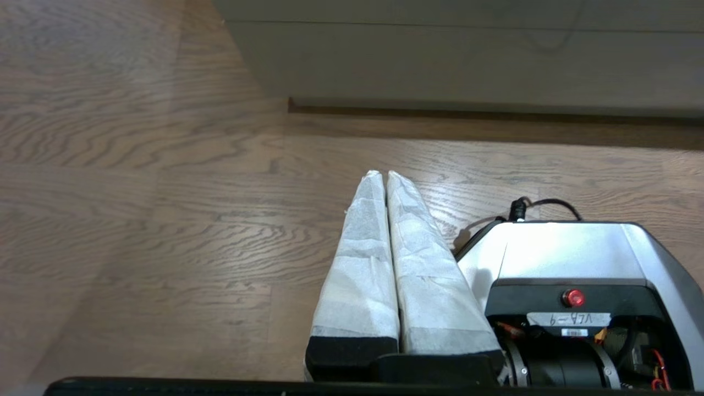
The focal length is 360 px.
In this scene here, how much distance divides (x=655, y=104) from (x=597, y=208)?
25.6cm

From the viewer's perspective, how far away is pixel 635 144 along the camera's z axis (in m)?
0.88

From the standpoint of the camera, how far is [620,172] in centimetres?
87.2

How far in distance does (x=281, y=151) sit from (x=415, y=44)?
429mm

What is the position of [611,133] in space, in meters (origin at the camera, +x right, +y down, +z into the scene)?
(0.646, -0.176, 0.889)

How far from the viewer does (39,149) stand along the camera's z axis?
0.92m

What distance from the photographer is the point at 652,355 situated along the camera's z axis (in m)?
0.57

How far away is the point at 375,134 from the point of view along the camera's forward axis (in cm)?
90.6

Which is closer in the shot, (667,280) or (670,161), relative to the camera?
(667,280)

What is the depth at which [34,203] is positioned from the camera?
35.48 inches

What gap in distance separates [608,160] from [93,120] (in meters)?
1.31

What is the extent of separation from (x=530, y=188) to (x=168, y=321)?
0.92m

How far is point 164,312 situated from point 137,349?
103 mm

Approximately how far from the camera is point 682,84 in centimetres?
70.3

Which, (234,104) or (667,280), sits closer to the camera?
(667,280)

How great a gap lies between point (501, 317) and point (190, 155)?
793 mm

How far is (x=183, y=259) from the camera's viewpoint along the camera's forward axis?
86.1cm

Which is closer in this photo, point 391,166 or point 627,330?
point 627,330

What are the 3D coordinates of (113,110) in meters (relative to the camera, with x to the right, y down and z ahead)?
(-0.627, -0.244, 0.932)

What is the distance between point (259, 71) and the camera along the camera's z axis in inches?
28.87

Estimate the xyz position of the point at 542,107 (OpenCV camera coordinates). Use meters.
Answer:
(0.442, -0.225, 0.833)
